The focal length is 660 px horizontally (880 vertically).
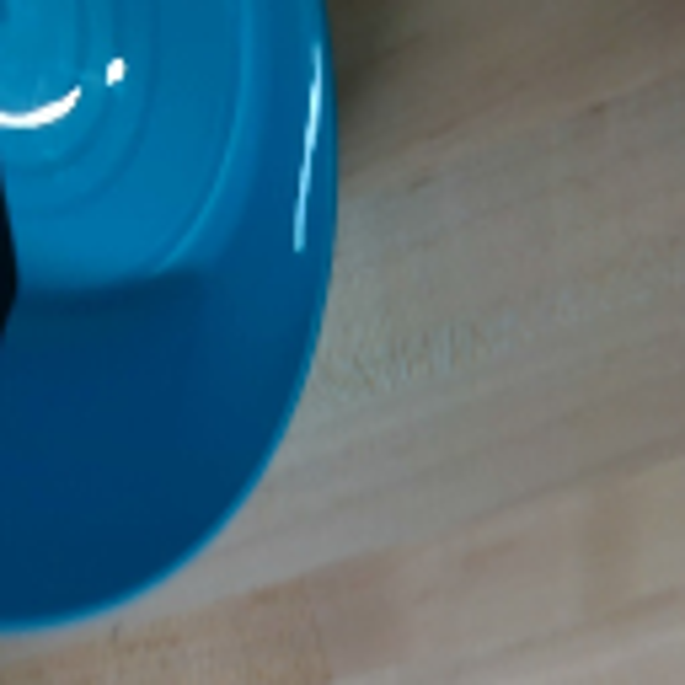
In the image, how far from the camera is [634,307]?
14.7 cm

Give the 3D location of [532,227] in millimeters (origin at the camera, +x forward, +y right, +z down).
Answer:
(139, 40, -18)

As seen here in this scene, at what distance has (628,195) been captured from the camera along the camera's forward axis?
137 millimetres

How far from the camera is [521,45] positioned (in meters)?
0.125

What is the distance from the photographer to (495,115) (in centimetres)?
13.0

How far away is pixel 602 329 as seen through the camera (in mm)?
149

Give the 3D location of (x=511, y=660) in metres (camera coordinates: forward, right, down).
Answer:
(0.193, 0.049, 0.070)

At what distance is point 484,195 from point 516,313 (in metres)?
0.023

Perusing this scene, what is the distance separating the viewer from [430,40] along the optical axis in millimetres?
124

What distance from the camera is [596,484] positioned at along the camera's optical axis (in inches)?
6.60

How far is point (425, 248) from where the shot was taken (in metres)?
0.141

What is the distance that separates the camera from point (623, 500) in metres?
0.170

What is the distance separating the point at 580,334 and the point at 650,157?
3.2cm

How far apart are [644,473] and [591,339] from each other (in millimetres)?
35

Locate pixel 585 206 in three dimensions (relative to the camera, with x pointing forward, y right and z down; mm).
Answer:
(138, 50, -21)

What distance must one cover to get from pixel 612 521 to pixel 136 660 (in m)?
0.134
